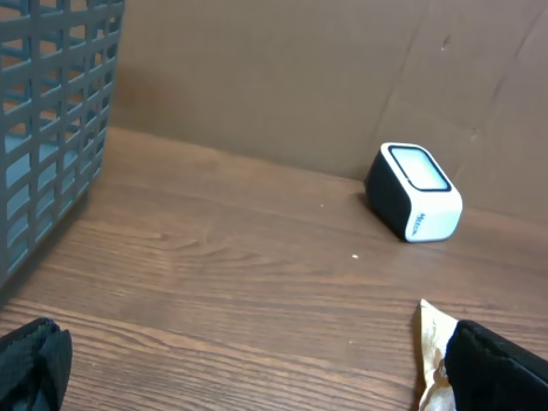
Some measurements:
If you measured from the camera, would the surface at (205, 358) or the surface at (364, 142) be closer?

the surface at (205, 358)

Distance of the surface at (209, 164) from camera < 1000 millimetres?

yes

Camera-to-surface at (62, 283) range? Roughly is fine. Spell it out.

three hundred two millimetres

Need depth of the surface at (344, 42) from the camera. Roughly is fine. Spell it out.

five hundred forty-four millimetres

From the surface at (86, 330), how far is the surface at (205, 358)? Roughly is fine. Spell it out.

ninety-one millimetres

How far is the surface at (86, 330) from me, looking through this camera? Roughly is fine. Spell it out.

two hundred seventy millimetres

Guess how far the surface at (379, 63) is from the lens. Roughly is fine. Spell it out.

five hundred fifty-six millimetres

